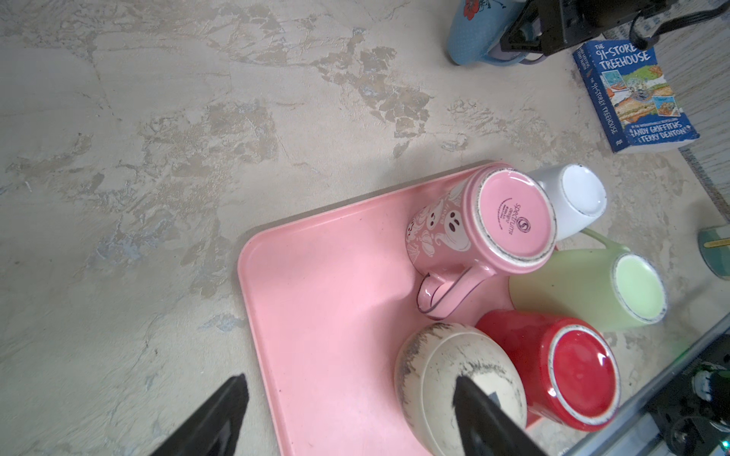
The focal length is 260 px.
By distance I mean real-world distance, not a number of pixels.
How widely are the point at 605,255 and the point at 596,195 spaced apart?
0.054 meters

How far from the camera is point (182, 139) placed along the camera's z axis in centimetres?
28.8

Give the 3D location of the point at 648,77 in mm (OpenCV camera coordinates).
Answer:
(519, -230, 442)

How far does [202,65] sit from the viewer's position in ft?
1.042

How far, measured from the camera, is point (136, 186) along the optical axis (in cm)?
26.5

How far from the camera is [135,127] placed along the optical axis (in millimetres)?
282

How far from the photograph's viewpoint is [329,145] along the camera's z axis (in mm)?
322

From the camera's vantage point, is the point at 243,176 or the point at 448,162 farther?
the point at 448,162

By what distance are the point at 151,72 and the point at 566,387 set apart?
1.684 ft

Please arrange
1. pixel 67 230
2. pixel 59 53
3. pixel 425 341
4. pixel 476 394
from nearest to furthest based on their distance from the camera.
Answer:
1. pixel 476 394
2. pixel 425 341
3. pixel 67 230
4. pixel 59 53

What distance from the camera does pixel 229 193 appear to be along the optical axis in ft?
0.925

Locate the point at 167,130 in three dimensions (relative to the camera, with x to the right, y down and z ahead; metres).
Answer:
(-0.205, -0.095, 0.287)

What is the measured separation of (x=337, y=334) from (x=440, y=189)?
8.24 inches

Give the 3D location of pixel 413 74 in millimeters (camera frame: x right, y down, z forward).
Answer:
(95, -203, 381)

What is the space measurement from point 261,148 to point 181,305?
176 millimetres

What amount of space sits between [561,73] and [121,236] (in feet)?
2.242

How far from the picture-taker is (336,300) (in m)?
0.271

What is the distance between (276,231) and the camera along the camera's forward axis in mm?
271

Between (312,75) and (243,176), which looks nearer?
(243,176)

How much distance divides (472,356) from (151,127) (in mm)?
382

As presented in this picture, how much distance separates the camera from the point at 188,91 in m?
0.305

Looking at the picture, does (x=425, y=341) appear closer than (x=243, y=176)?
Yes

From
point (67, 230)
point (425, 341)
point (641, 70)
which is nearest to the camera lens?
point (425, 341)
